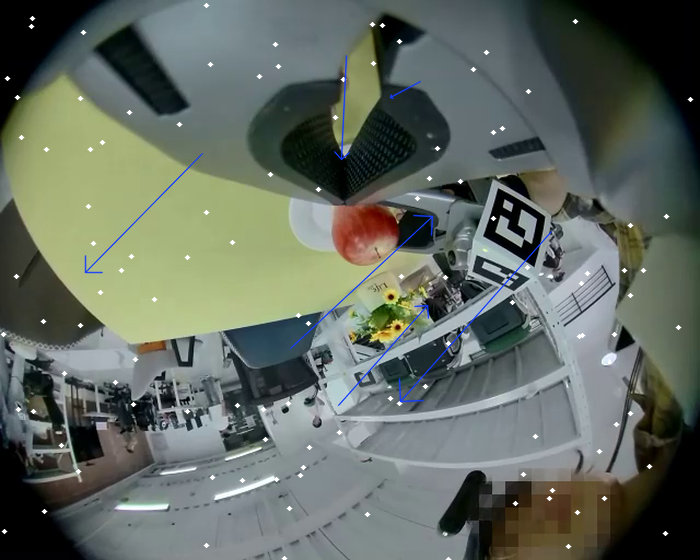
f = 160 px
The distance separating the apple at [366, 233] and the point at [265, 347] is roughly 63.1 centimetres.
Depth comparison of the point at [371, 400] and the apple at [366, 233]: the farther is the point at [371, 400].
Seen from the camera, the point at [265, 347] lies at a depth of 59.8 centimetres.
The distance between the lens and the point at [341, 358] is 211.8 centimetres.
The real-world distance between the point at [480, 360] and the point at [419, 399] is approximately 56.9 centimetres.
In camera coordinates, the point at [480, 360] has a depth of 101.6 centimetres.
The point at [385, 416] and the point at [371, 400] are 69.2 centimetres apart.
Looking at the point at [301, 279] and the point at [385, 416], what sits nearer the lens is the point at [301, 279].
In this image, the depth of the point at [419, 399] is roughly 104.4 centimetres.
